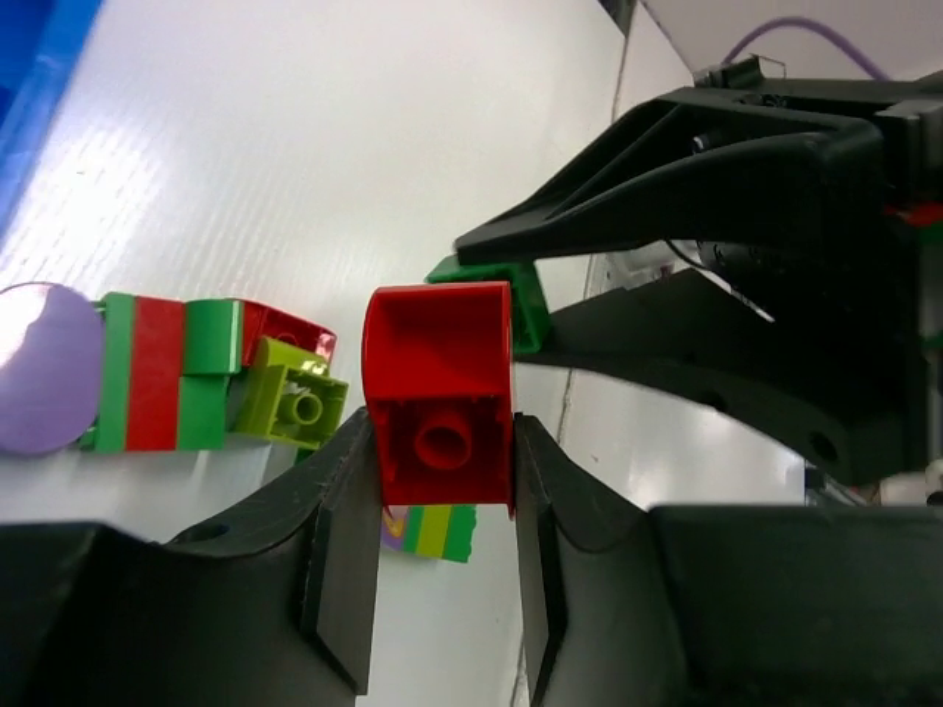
> Do you disagree or agree: the gripper isn't to the right of the green lego at <292, 405> in the wrist camera image.
Disagree
> If a push sent the red lego at <436, 339> sliding away from the green lego at <292, 405>, which direction would it head from the camera's viewpoint, right or left?
Right
> Does `assert z(the green lego at <292, 405>) >= z(the red lego at <436, 339>)` pass, with z the distance along the camera's optical axis?
Yes
